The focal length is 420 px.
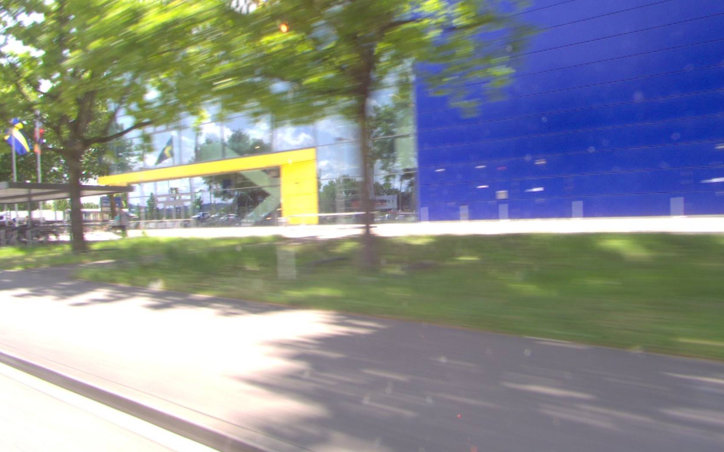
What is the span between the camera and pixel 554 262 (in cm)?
897

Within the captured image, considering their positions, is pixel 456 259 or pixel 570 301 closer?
pixel 570 301

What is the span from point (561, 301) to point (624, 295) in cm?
111

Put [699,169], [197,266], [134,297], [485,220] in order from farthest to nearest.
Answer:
1. [485,220]
2. [699,169]
3. [197,266]
4. [134,297]

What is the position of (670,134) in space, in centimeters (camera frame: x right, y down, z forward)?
(1387, -395, 1877)

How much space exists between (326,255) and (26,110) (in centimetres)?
1097

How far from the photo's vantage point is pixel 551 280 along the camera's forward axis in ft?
24.4

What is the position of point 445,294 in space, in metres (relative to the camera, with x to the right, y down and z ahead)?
(1.28, 1.01, 6.45)

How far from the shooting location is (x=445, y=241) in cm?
1157

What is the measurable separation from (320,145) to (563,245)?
21.2 metres

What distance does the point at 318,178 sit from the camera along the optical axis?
94.7 feet

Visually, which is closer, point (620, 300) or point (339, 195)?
point (620, 300)

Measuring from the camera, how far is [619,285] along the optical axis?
6757 millimetres

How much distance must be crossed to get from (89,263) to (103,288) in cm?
450

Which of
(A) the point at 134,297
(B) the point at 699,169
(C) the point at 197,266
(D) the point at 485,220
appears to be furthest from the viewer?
(D) the point at 485,220

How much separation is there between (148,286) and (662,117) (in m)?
21.5

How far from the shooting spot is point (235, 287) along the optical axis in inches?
306

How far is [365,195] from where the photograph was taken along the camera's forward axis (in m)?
8.59

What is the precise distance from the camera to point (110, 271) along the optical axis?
9.92 metres

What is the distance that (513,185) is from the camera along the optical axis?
22.3m

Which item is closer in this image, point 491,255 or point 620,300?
point 620,300

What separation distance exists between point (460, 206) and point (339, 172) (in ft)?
26.9

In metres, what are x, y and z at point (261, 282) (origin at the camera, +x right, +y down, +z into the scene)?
(-1.95, 1.06, 8.29)
